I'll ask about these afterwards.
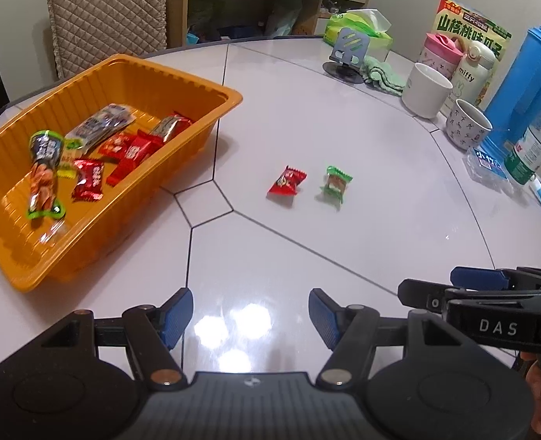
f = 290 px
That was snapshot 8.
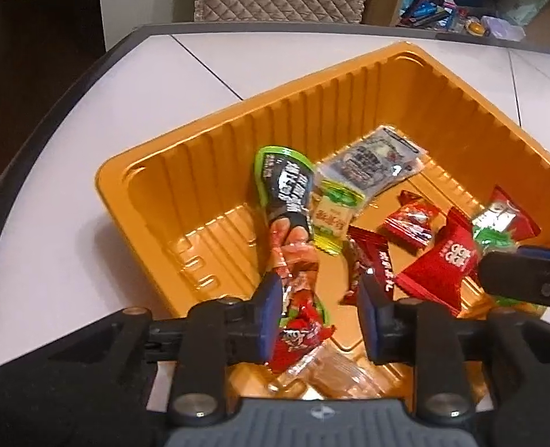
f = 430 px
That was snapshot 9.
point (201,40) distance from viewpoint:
404 millimeters.
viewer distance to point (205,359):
79 millimeters.
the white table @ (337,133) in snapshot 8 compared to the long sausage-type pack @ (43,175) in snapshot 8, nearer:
The long sausage-type pack.
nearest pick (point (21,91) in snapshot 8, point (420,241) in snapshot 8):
Point (420,241) in snapshot 8.
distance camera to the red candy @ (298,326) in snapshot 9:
232 millimeters.
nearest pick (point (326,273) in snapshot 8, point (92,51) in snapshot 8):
Point (326,273) in snapshot 8.
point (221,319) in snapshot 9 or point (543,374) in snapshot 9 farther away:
Point (221,319) in snapshot 9.
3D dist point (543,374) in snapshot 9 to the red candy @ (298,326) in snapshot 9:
176 millimeters.
